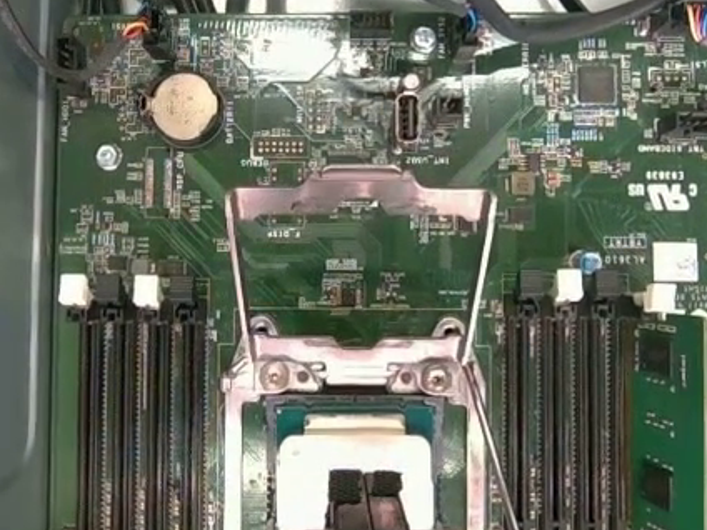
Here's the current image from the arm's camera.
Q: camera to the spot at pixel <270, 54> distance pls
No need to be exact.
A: 197 mm.
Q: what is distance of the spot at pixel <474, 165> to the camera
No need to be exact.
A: 197 mm.
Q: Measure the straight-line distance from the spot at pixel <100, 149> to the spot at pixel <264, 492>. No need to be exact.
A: 112 mm.
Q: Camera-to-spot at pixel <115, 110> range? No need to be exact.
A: 195 mm.
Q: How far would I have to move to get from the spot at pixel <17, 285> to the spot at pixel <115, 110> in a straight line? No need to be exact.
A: 59 mm.
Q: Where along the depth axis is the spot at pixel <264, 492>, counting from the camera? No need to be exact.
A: 192 mm.
